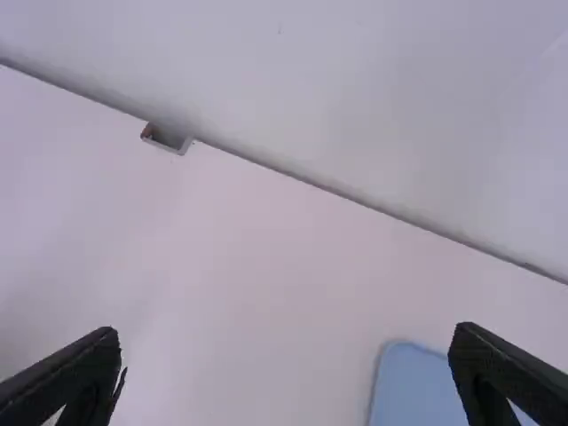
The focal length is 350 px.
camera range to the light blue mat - 0.41 meters
